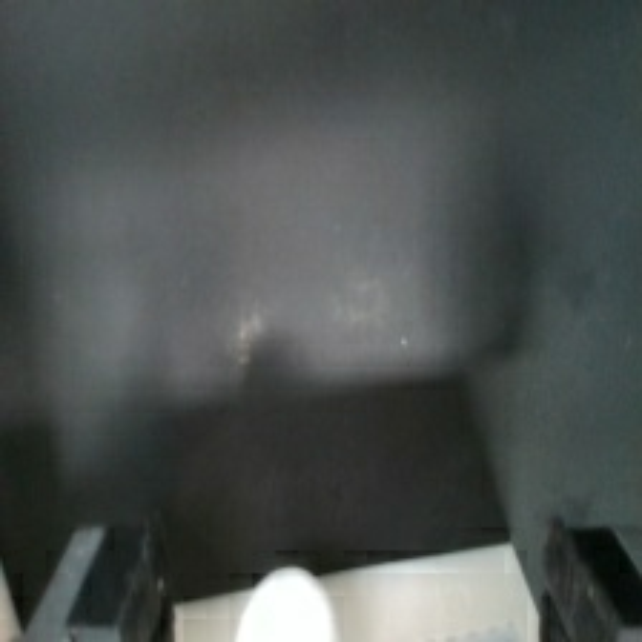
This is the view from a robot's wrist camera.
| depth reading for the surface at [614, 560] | 75 mm |
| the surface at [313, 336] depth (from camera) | 85 mm |
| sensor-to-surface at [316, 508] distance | 98 mm |
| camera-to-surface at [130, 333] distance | 80 mm |
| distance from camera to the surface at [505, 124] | 77 mm |
